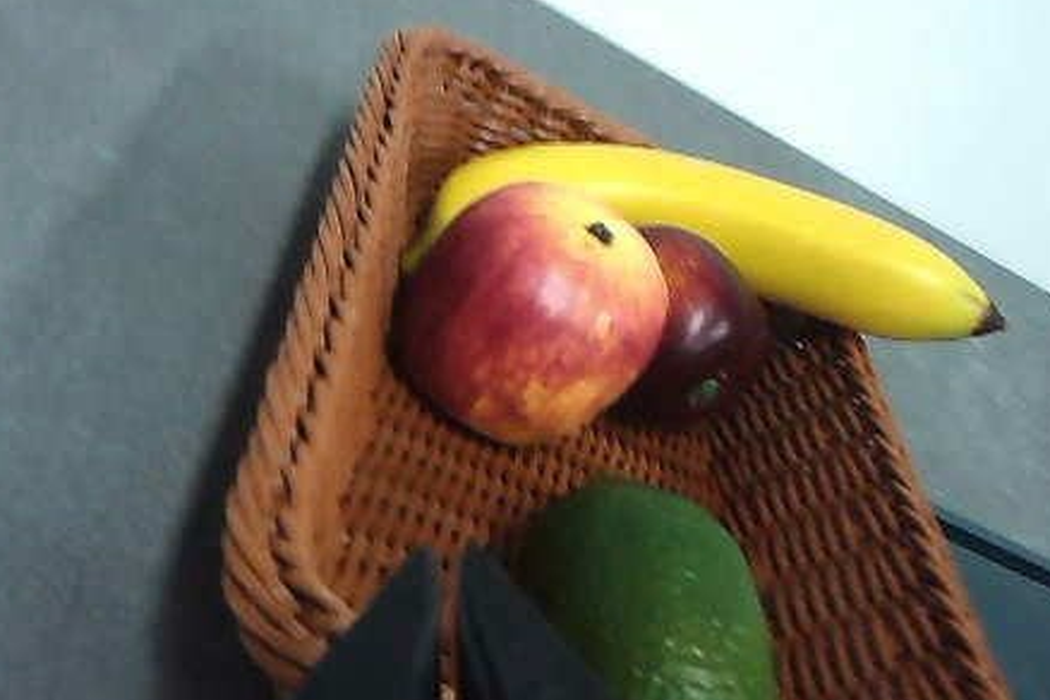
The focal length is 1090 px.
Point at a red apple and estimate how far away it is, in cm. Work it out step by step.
Position in the image: (710, 351)
Endpoints: (690, 422), (710, 243)
Apparent size = √((710 − 690)² + (422 − 243)²) = 180 px
True size ≈ 6.0 cm
Distance from the camera = focal length × true size ÷ apparent size = 1090 × 6.0 ÷ 180 = 36.3 cm
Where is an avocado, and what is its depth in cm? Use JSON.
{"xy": [631, 566], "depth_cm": 23.9}
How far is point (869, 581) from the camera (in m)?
0.307
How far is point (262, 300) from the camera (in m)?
0.336
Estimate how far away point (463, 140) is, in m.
0.414
